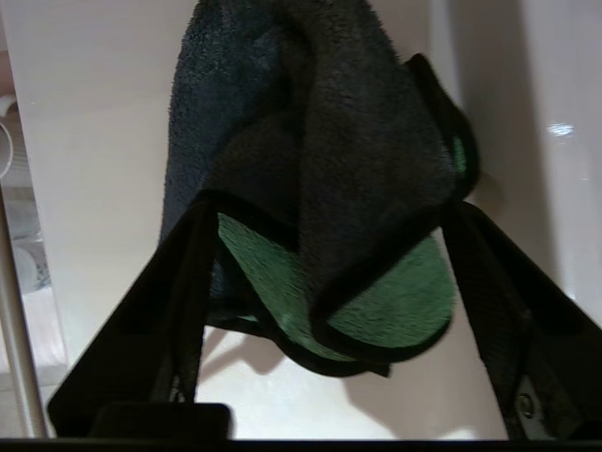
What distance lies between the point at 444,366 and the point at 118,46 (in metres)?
0.238

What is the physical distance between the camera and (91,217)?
20.9 cm

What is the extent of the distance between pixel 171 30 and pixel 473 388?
0.243 metres

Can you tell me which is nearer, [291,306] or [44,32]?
[291,306]

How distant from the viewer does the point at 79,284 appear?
20.9 centimetres

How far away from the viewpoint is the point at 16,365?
23.0 centimetres

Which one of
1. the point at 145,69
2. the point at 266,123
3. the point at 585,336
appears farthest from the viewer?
the point at 145,69

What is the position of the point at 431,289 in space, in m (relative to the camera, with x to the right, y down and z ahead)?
(0.055, 0.027, 0.173)

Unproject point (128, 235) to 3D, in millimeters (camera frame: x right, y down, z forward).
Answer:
(-91, 5, 209)

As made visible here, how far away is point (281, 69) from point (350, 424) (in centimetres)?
17.9

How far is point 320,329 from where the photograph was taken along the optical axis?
0.529 ft

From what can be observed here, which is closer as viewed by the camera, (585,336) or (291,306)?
(585,336)

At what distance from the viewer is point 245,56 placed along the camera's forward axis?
0.529 feet

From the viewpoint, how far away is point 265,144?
0.154 metres

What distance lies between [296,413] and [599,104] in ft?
0.838

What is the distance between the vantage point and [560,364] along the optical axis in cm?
7.5

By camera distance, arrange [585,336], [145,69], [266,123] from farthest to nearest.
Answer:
1. [145,69]
2. [266,123]
3. [585,336]

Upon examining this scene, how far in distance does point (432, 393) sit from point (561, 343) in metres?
0.151

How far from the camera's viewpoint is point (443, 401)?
213 millimetres

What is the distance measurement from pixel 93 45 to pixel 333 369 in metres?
0.204

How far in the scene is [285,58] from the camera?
0.156m

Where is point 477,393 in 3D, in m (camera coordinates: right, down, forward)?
(0.092, 0.088, 0.212)

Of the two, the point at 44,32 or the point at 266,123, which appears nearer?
the point at 266,123
